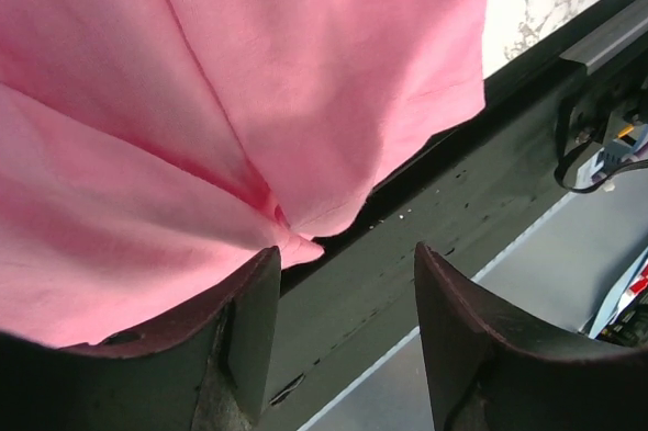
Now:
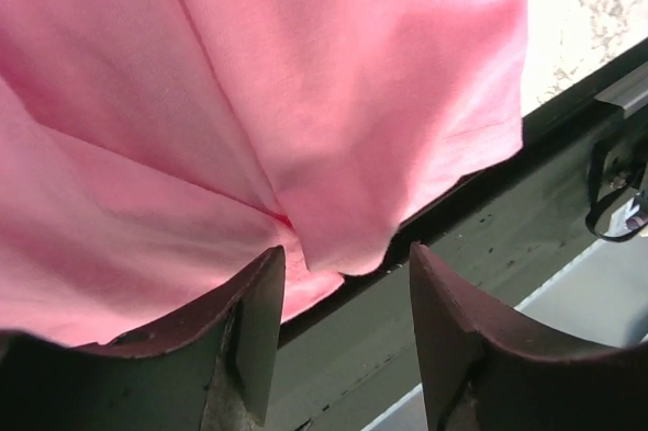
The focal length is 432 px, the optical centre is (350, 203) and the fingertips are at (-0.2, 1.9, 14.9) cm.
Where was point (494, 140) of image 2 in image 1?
[458, 100]
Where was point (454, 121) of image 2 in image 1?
[418, 81]
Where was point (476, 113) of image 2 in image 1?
[439, 73]
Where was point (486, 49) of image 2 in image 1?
[445, 9]
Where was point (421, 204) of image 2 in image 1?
[393, 164]
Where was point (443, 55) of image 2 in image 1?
[404, 15]
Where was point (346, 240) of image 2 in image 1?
[322, 198]
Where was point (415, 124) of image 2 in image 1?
[381, 85]
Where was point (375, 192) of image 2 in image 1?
[346, 152]
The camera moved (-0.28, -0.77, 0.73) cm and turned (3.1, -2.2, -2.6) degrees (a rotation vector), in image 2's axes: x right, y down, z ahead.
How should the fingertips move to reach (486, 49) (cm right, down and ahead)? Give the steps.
In image 1: (445, 9)
Lens distortion: too large to triangulate
Depth: about 15.3 cm
Right of the camera = (x - centre x) * depth / focal length = (486 - 350) * 15.3 / 432 = 4.8 cm
Down from the camera = (y - centre y) * depth / focal length = (49 - 203) * 15.3 / 432 = -5.5 cm
Offset = (right, down, depth) - fingertips = (4.8, -5.5, 15.3) - (-0.2, 1.9, 14.9) = (5.0, -7.4, 0.4) cm
Would the fingertips close on that exact spot? no
